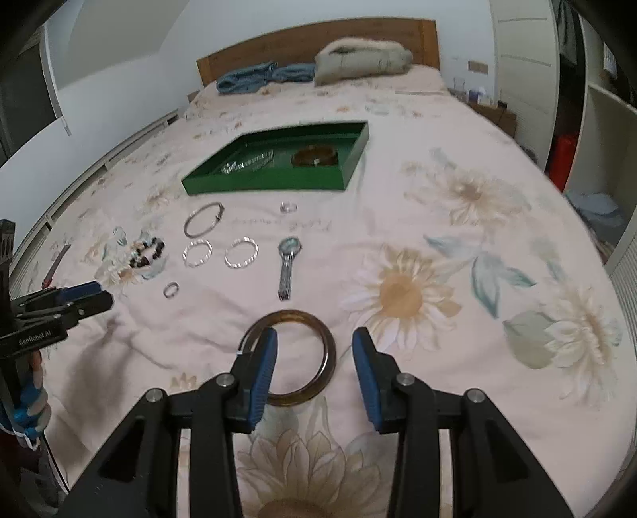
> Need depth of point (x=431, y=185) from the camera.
About 27 cm.
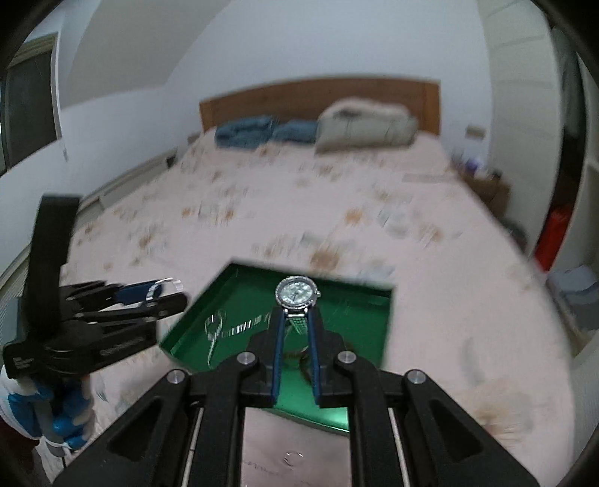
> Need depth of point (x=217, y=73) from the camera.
About 136 cm.
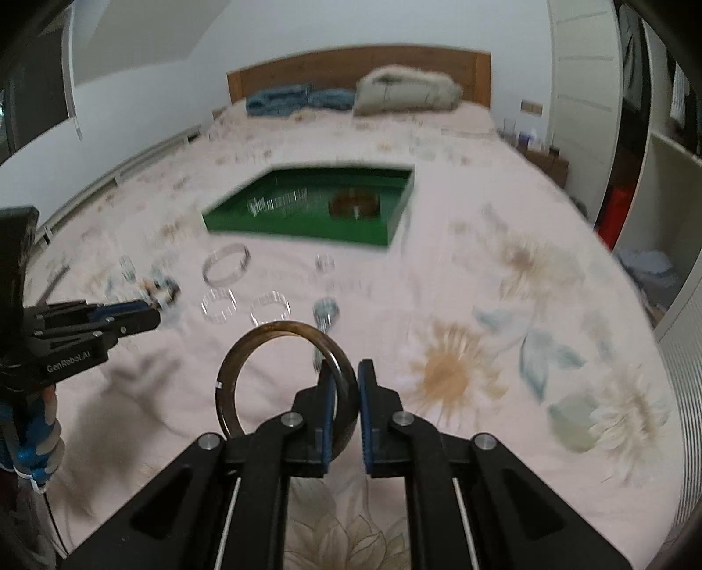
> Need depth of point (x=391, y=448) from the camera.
About 6 cm.
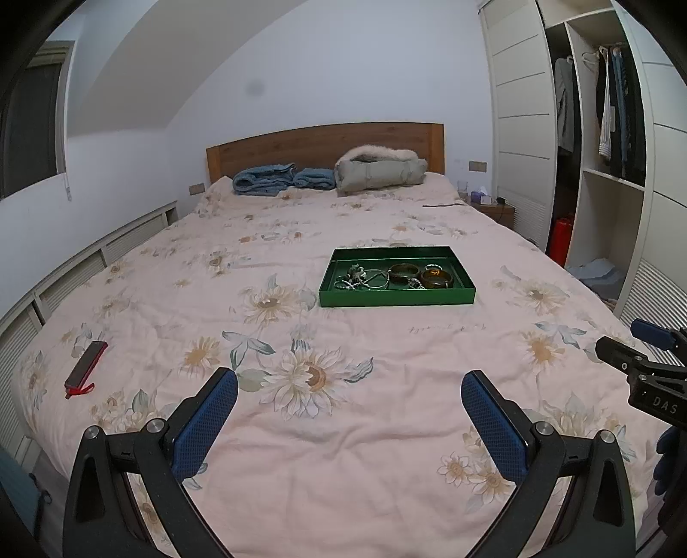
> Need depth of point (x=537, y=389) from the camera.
About 28 cm.
